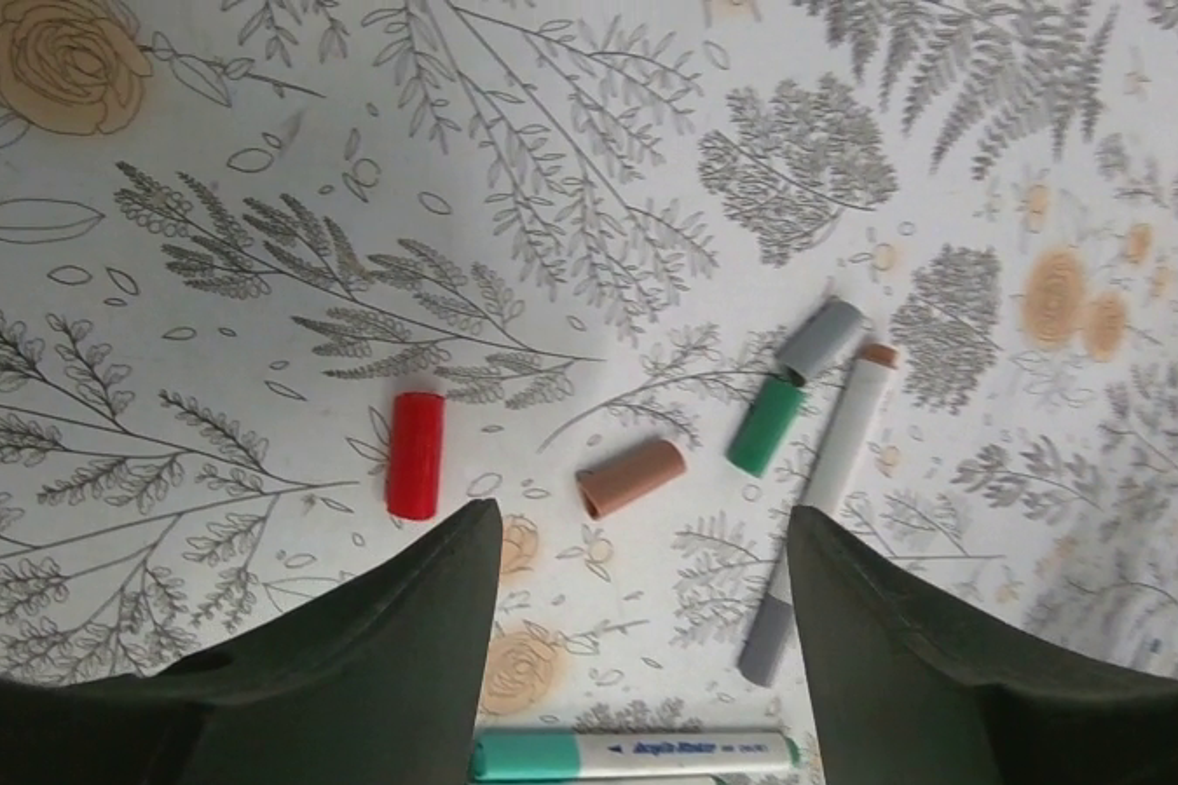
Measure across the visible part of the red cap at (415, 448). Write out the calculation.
True size ≈ 3.1 cm
Edge pixels: (410, 518), (420, 393)
Size in pixels = √((420 - 410)² + (518 - 393)²) = 125 px
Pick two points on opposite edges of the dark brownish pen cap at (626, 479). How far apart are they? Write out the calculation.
True size ≈ 3.2 cm
Edge pixels: (582, 501), (679, 453)
Size in pixels = √((679 - 582)² + (501 - 453)²) = 108 px
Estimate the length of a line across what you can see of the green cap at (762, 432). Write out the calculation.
True size ≈ 3.1 cm
Edge pixels: (742, 470), (789, 382)
Size in pixels = √((789 - 742)² + (470 - 382)²) = 100 px
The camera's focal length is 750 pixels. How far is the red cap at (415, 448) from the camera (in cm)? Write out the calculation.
Depth = focal length × true size / size in pixels = 750 × 3.1 / 125 = 18.6 cm
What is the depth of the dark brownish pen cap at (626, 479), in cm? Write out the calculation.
Depth = focal length × true size / size in pixels = 750 × 3.2 / 108 = 22.2 cm
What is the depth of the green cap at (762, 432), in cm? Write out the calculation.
Depth = focal length × true size / size in pixels = 750 × 3.1 / 100 = 23.2 cm
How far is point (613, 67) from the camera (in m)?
0.193
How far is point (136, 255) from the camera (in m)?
0.154
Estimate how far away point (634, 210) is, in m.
0.205
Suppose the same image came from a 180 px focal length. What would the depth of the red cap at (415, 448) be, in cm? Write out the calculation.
Depth = focal length × true size / size in pixels = 180 × 3.1 / 125 = 4.5 cm
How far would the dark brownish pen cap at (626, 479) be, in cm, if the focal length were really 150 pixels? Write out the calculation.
Depth = focal length × true size / size in pixels = 150 × 3.2 / 108 = 4.4 cm
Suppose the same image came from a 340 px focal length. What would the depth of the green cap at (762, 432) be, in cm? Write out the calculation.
Depth = focal length × true size / size in pixels = 340 × 3.1 / 100 = 10.5 cm
